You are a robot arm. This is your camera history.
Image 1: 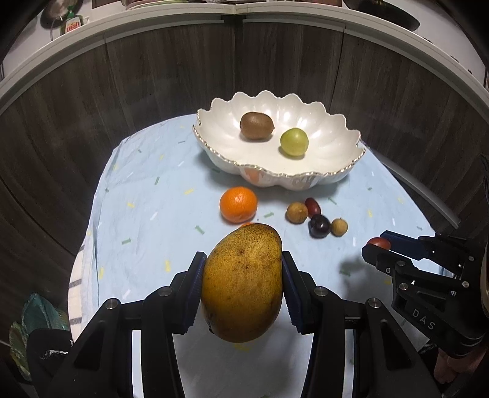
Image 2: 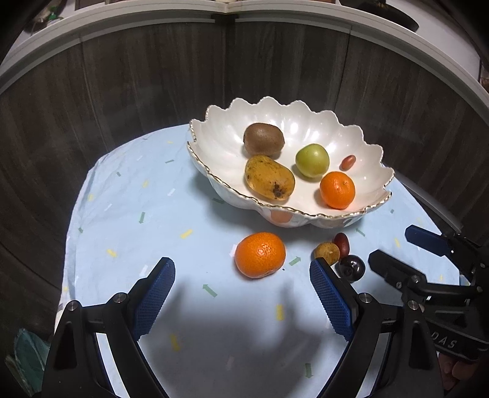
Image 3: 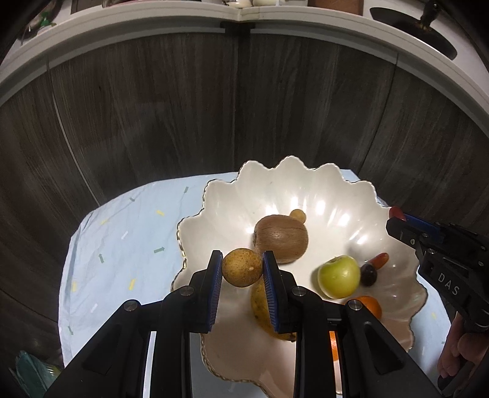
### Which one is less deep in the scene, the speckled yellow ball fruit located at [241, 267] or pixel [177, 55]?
the speckled yellow ball fruit located at [241, 267]

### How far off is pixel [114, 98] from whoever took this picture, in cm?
about 23.7cm

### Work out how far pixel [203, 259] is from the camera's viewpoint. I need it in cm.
about 17.6cm

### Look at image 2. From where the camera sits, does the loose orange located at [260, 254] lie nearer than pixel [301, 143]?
yes

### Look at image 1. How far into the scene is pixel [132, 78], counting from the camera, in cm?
about 33.9cm

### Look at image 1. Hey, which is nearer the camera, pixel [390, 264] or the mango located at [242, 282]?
the mango located at [242, 282]

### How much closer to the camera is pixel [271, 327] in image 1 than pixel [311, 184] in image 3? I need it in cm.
9.8cm

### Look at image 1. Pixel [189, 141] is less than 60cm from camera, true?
yes

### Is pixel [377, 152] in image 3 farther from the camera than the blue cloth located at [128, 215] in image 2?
yes

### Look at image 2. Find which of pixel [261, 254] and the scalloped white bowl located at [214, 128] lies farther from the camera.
the scalloped white bowl located at [214, 128]

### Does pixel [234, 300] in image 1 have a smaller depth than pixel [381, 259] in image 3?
yes

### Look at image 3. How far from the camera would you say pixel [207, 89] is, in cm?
about 39.1cm

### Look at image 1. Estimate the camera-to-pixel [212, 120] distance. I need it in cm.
about 31.2cm

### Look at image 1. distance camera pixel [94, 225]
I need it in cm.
about 21.6cm

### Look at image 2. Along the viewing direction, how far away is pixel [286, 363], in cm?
about 11.4cm

